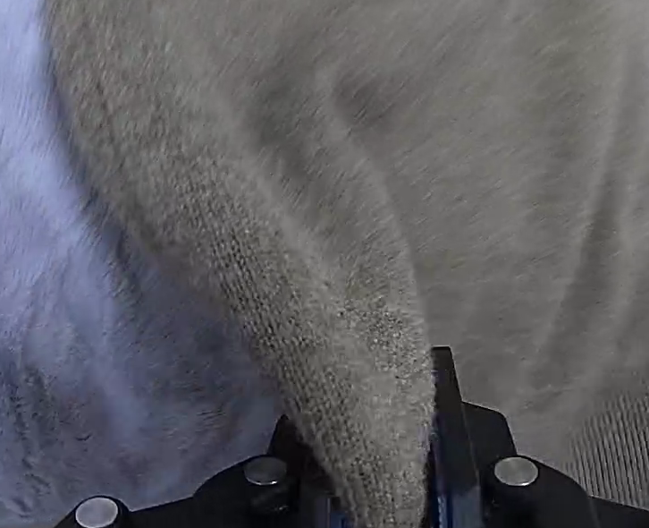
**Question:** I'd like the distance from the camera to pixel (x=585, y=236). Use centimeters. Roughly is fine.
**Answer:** Roughly 17 centimeters

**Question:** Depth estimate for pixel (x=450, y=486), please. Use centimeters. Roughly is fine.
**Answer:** Roughly 8 centimeters

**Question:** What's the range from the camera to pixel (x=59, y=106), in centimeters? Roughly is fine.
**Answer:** Roughly 11 centimeters

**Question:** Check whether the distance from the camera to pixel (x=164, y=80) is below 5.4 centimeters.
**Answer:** No

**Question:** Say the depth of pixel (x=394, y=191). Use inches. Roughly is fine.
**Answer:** Roughly 6 inches

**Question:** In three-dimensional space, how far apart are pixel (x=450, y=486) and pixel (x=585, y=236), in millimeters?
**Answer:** Roughly 126 millimeters

